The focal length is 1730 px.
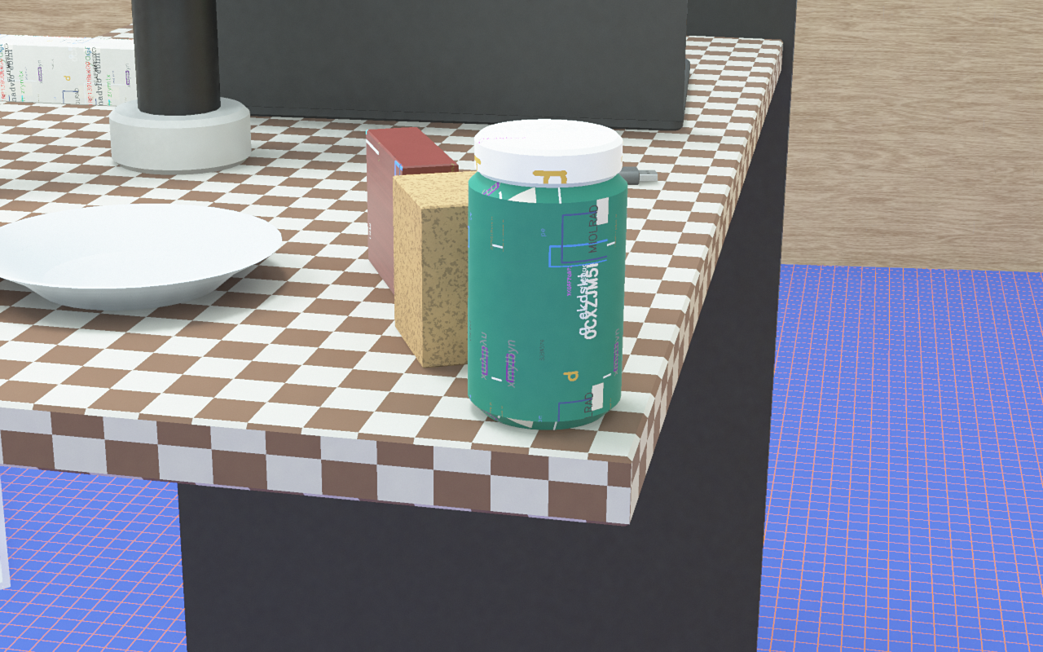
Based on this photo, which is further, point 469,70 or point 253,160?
point 469,70

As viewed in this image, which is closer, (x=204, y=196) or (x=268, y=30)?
(x=204, y=196)

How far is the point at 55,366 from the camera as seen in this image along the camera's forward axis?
0.767 m

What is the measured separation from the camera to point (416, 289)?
0.768m

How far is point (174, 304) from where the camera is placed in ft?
2.796

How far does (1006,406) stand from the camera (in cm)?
329.5

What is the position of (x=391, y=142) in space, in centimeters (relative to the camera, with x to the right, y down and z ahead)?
(-6.6, -9.3, 87.5)

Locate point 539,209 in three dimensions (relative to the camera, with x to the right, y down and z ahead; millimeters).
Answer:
(7, -45, 667)

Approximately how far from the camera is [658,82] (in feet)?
4.005

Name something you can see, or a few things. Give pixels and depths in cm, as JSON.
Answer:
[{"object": "plate", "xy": [132, 253], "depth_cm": 92.0}]

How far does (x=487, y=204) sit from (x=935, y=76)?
3.502m

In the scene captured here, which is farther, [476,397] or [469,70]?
[469,70]

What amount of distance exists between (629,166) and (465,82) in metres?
0.192

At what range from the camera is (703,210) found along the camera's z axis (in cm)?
103.3

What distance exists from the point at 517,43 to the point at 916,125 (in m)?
2.983

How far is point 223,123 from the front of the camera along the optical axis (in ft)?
3.616

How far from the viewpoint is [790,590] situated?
257.2 cm

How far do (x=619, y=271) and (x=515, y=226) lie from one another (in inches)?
1.99
